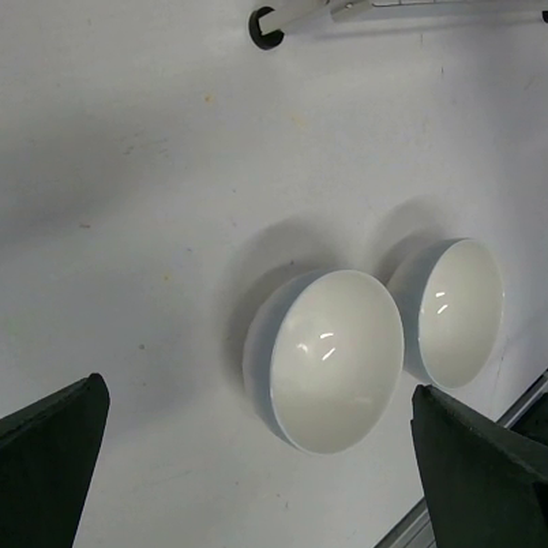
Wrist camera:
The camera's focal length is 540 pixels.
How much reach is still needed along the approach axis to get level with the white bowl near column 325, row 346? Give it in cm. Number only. 15.4
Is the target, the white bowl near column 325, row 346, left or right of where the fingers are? right
